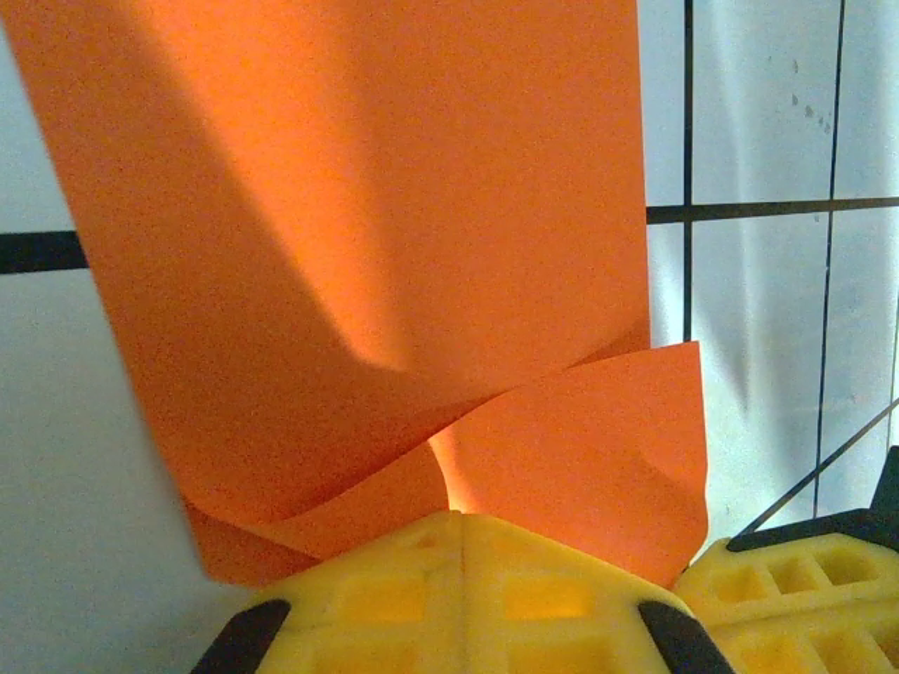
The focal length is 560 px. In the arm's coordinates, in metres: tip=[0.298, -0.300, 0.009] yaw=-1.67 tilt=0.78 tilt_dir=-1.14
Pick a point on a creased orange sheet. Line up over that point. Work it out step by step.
Creased orange sheet: pixel (360, 214)
Where the gripper would land: (449, 539)
Gap right in the picture ≈ -0.017 m
Gap up in the picture ≈ 0.054 m
Picture right, in the arm's axes = (cos(yaw), sin(yaw)) = (cos(-1.67), sin(-1.67)) = (-0.099, -0.995)
Picture up, in the arm's axes = (-sin(yaw), cos(yaw)) = (0.995, -0.099)
Move = gap right × picture right + gap up × picture up = -0.017 × (-0.099, -0.995) + 0.054 × (0.995, -0.099) = (0.055, 0.012) m
New position = tip + move = (0.298, -0.300) + (0.055, 0.012) = (0.353, -0.288) m
Length of the move = √(0.055² + 0.012²) = 0.056 m
Already lined up (within 0.02 m)? 0.056 ≥ 0.02, so no
